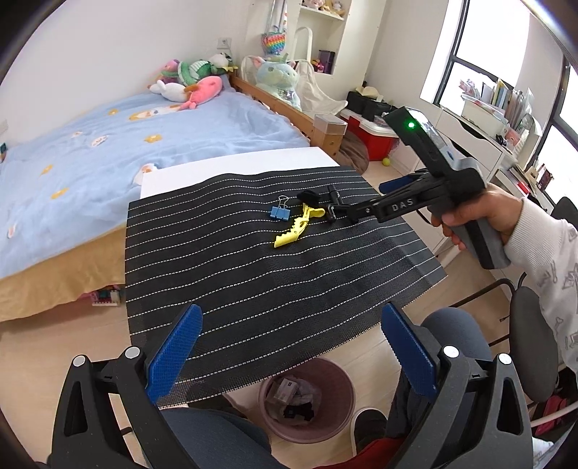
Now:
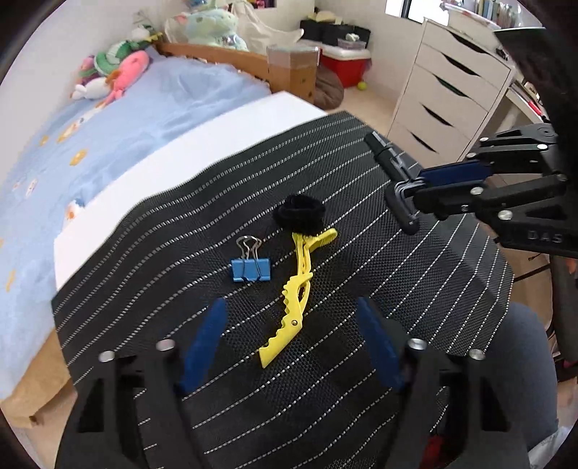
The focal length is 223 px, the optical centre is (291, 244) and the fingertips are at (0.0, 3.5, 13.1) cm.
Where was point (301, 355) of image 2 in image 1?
[295, 252]
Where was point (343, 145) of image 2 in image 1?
[341, 182]
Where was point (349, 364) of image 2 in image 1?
[321, 264]
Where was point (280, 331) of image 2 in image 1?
[288, 233]
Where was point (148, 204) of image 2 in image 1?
[229, 176]
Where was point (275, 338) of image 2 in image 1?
[285, 235]
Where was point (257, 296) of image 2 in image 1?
[279, 225]
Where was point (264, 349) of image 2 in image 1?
[279, 236]
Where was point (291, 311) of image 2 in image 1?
[294, 228]
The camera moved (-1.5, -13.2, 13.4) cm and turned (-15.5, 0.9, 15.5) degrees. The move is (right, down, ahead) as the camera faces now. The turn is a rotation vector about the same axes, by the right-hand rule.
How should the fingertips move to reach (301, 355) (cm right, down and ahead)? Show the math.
Match in image 1: (295, 252)
Lens distortion: small
Without the rotation = (295, 252) rotated by (15.5, -0.9, -15.5) degrees = (285, 191)
Parallax in y = 191 - 355 = -164 px
Pixels from centre = 191 - 244 = -53 px
Depth = (focal length * move down - pixels from centre * move ahead) / parallax = (223 * (-13.2) - (-53) * 13.4) / (-164) = (-2943.6 - (-710.2)) / (-164) = -2233.4 / (-164) = 13.6 cm
Right of the camera ≈ 0.7 cm
Down from the camera ≈ 7.4 cm
From the fingertips = (right, down, depth) - fingertips = (0.7, 7.4, 13.6) - (0.0, 3.5, 13.1) = (0.7, 3.9, 0.5) cm
If I closed now, would that point be between the fingertips? no
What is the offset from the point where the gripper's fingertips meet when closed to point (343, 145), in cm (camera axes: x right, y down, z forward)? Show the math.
Match in image 1: (341, 182)
Lens distortion: small
Without the rotation = (341, 182) rotated by (15.5, -0.9, -15.5) degrees = (314, 98)
Parallax in y = 98 - 145 = -47 px
Pixels from centre = 98 - 244 = -146 px
Depth = (focal length * move down - pixels from centre * move ahead) / parallax = (223 * (-13.2) - (-146) * 13.4) / (-47) = (-2943.6 - (-1956.4)) / (-47) = -987.2 / (-47) = 21.0 cm
Right of the camera ≈ 5.3 cm
Down from the camera ≈ -10.1 cm
From the fingertips = (right, down, depth) - fingertips = (5.3, -10.1, 21.0) - (0.0, 3.5, 13.1) = (5.3, -13.6, 7.9) cm
If I closed now, would that point be between the fingertips? no
